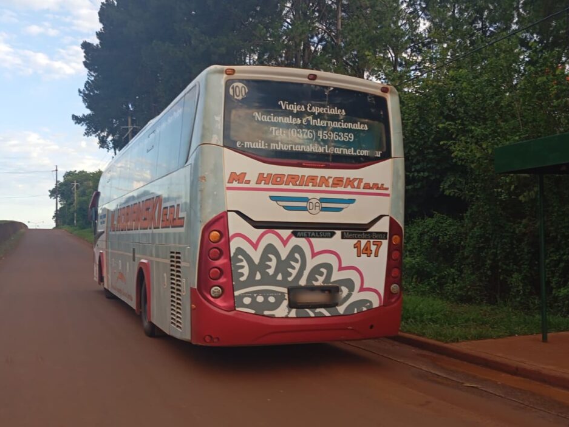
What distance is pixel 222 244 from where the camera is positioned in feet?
22.6

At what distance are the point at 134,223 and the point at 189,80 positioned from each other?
58.0ft

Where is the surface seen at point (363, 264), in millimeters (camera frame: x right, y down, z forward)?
(963, 622, 7489)

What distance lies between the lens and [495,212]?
12347 millimetres

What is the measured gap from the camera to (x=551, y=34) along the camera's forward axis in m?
18.6

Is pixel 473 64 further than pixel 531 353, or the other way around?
pixel 473 64

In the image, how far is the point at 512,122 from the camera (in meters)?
12.1

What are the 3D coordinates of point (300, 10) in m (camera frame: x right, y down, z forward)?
(0.72, -8.98, 27.10)

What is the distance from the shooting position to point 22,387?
6.74 metres

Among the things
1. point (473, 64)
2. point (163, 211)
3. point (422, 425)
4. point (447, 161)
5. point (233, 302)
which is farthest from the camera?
point (473, 64)

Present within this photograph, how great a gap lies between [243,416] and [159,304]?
351cm

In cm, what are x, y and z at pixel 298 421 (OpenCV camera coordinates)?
(12, 187, 550)

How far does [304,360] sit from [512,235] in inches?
236

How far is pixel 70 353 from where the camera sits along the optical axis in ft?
28.1

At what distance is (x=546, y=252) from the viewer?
11452 millimetres

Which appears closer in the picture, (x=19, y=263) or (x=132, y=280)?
(x=132, y=280)

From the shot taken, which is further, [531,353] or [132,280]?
[132,280]

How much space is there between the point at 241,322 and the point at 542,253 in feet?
15.4

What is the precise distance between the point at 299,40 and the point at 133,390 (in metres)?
20.9

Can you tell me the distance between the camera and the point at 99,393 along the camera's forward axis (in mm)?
6468

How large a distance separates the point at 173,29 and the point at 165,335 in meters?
22.7

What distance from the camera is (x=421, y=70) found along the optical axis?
18409 mm

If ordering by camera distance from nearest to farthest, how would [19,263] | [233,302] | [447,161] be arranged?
[233,302], [447,161], [19,263]
